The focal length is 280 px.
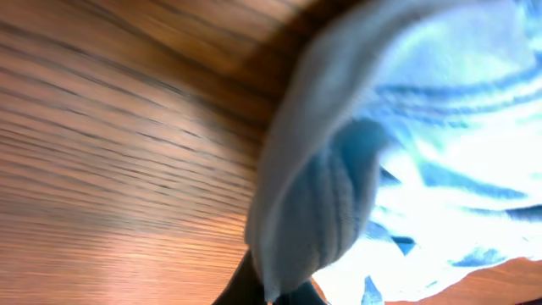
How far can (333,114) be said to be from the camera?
0.075 metres

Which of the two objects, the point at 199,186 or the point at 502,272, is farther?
the point at 502,272

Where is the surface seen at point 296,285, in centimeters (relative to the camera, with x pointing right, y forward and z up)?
(0.6, 6.1, -3.0)

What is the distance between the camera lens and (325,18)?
0.066 meters

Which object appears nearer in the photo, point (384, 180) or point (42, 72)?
point (42, 72)

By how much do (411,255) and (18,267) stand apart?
0.182m

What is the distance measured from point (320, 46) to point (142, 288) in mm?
147

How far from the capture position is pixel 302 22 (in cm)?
6.5

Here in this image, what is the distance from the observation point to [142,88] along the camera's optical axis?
70mm

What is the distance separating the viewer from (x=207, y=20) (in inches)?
2.43

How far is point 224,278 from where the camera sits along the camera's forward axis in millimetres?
150

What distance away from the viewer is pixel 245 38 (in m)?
0.066

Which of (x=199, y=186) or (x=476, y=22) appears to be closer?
(x=476, y=22)

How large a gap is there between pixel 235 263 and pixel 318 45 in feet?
0.379

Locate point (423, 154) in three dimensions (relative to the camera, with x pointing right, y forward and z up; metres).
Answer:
(0.051, 0.092, 0.000)

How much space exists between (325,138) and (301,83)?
1.8cm

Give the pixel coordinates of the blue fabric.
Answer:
(313,211)

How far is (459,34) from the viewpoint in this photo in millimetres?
69
